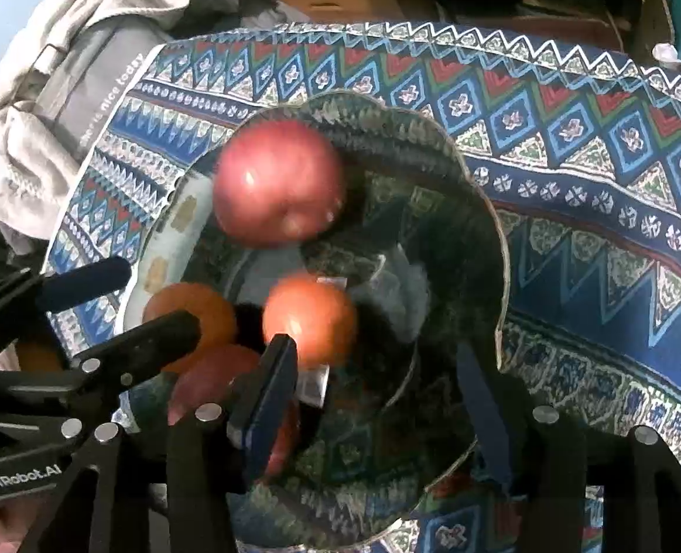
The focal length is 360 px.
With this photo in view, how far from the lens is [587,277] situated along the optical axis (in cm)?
13.0

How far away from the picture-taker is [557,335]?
0.13m

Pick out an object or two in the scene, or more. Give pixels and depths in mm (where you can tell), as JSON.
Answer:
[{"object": "small orange-red fruit", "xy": [312, 318], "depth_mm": 164}, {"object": "big red apple", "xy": [277, 183], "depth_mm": 171}, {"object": "dark scalloped glass bowl", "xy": [438, 151]}]

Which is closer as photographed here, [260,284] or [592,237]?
[592,237]

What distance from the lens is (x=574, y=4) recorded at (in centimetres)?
39.3

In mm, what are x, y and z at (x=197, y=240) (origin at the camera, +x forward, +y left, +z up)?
(269, 114, 27)

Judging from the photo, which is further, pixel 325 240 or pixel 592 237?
pixel 325 240

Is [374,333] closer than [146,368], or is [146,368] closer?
[146,368]

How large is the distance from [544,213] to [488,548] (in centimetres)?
15.9

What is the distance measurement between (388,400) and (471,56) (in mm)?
209

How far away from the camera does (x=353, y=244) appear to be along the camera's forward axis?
209mm

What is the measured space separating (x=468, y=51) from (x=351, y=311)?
0.18m

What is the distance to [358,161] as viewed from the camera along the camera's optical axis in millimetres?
220

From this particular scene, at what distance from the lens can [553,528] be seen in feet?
0.14

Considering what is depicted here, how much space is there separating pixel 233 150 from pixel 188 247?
12.1cm

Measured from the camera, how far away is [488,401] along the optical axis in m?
0.08

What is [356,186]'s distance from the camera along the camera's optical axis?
21.8 cm

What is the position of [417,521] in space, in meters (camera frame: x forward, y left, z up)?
(0.138, -0.033, -0.115)
